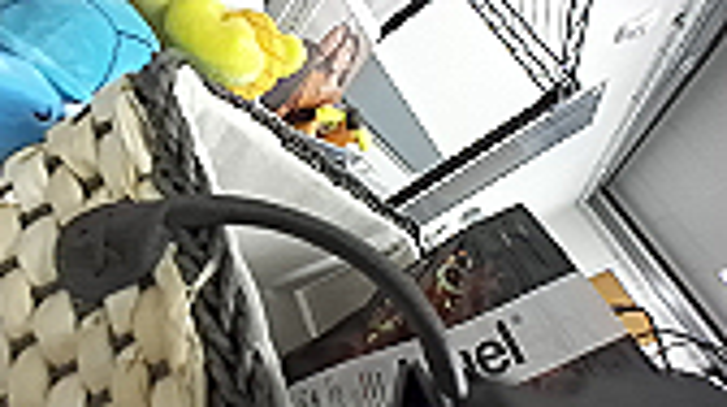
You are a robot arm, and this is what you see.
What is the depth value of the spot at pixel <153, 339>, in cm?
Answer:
11.2 cm
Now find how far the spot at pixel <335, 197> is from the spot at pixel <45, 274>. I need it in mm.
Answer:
169 mm
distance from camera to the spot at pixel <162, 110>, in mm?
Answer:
140 mm
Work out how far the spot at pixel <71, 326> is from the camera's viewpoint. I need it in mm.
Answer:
120 mm
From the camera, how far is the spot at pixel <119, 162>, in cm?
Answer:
13.6 cm
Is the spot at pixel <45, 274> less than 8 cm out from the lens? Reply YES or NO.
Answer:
NO
